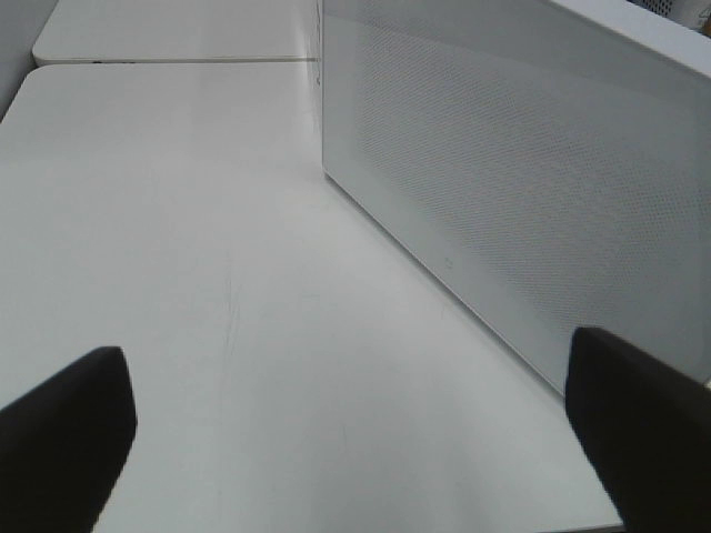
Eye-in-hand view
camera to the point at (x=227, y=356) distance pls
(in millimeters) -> 411 mm
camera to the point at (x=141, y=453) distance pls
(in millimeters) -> 361 mm
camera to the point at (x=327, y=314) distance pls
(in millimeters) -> 437 mm
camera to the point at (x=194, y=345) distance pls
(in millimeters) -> 417 mm
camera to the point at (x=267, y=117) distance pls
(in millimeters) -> 617 mm
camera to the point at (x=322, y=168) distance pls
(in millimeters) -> 558 mm
